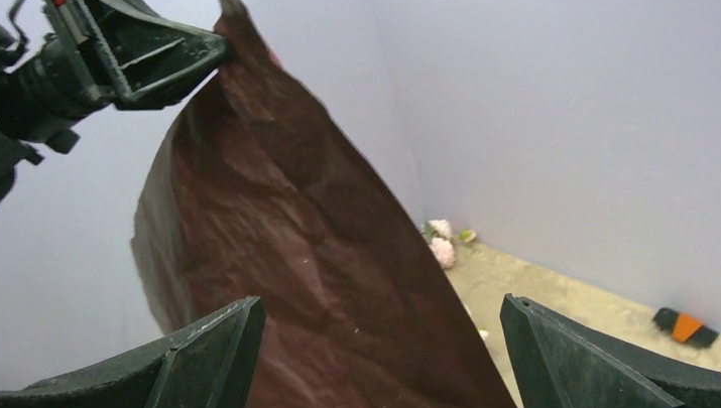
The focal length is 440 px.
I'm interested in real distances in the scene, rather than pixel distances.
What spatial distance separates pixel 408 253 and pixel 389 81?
0.730 metres

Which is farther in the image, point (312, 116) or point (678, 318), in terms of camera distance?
point (678, 318)

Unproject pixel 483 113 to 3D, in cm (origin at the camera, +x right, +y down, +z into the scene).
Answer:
(22.0, -16.2, 76.7)

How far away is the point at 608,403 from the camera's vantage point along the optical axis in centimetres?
7.5

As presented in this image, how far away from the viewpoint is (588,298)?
2.380 feet

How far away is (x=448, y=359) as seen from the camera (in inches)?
9.66

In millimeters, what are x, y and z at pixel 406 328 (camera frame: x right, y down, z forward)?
(29, 76, 266)

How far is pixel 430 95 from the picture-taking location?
0.859 metres

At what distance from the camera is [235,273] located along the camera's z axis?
386 millimetres

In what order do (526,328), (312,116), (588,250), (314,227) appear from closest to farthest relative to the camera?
(526,328) < (312,116) < (314,227) < (588,250)

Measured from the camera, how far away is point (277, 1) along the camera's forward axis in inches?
29.77

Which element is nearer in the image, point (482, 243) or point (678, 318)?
point (678, 318)

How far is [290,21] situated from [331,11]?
87 millimetres

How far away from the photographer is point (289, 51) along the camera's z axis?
0.789 m

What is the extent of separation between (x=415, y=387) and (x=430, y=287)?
0.242ft

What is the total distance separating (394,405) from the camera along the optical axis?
0.959ft

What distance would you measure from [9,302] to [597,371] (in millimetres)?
790

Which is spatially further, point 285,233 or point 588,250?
point 588,250

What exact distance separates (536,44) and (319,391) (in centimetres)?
55.1

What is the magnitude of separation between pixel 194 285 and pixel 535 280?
62.4 centimetres

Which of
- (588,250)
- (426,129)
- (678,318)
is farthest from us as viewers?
(426,129)

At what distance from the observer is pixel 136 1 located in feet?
1.170

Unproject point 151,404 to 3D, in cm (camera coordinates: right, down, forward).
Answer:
(-3.6, 3.5, 7.8)
